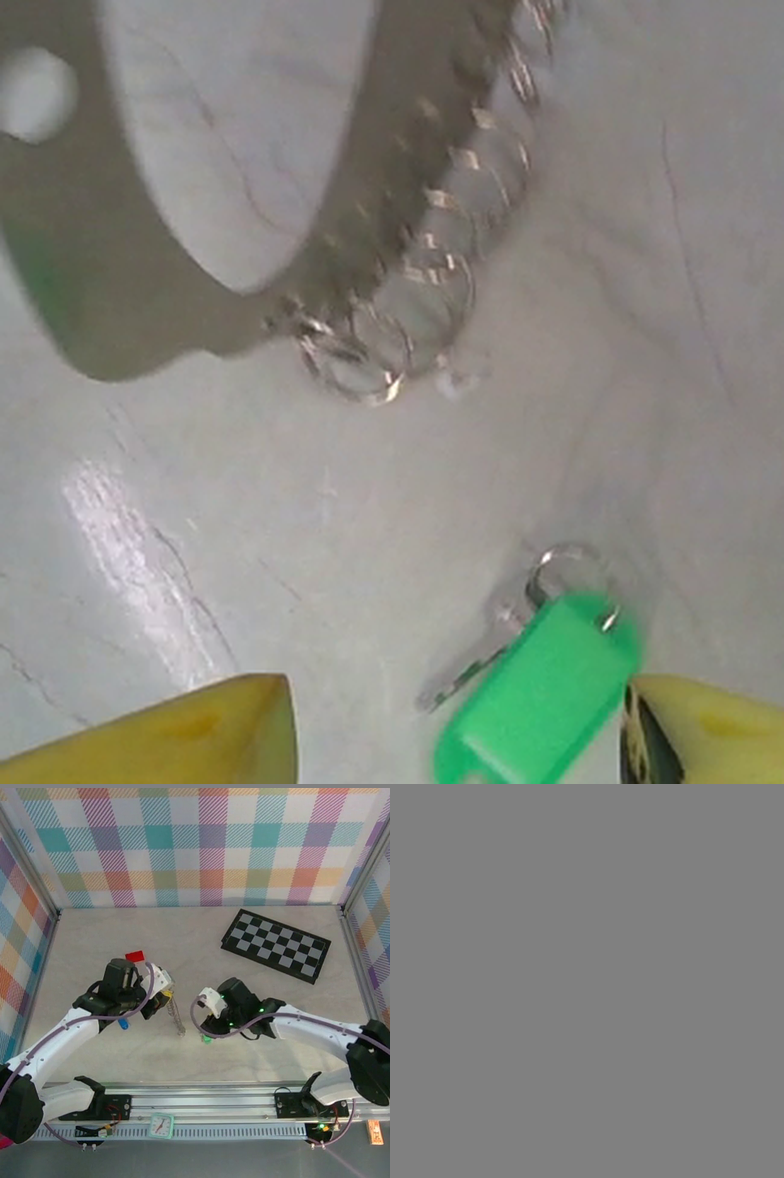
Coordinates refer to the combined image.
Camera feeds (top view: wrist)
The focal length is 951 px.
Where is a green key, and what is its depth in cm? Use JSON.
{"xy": [532, 698], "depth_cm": 17.5}
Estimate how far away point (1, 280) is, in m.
0.22
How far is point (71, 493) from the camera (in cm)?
20.7
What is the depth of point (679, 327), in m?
0.19
